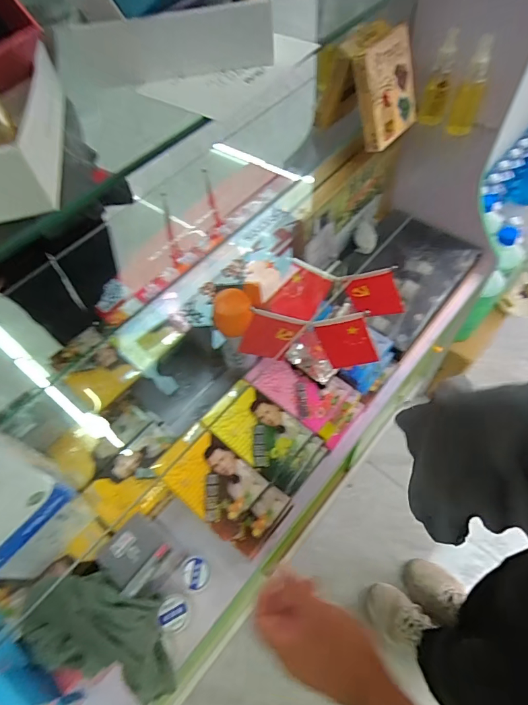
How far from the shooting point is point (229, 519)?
59.9 centimetres

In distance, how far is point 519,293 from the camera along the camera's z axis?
3.671ft

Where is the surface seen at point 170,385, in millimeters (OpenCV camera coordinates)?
(-177, 63, 770)

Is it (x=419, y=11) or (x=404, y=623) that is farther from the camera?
(x=404, y=623)

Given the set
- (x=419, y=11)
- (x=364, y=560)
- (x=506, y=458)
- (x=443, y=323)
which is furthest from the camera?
(x=364, y=560)

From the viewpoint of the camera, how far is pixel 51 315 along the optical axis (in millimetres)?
1246

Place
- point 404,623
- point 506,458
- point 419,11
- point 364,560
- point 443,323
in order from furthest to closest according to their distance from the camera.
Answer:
point 364,560, point 404,623, point 443,323, point 419,11, point 506,458

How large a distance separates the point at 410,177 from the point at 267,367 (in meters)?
0.47

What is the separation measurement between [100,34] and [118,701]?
78.3 centimetres

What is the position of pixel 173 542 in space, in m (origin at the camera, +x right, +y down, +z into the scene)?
(-0.148, 0.310, 0.663)

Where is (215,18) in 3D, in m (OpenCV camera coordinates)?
(-0.027, -0.182, 0.220)

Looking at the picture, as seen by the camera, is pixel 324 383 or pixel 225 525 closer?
pixel 225 525

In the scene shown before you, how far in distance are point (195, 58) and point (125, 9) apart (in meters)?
0.04

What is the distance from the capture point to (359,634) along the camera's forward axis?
14.45 inches

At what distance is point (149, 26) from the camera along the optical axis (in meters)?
0.22

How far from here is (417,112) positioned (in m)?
0.68

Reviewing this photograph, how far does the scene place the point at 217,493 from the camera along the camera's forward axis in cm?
61.8

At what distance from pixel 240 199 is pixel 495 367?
111.5cm

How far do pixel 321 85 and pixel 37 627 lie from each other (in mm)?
831

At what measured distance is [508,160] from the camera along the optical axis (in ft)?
5.06

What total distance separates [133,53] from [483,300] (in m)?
1.04

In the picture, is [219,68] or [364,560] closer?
[219,68]

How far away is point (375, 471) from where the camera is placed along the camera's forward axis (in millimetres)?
1275
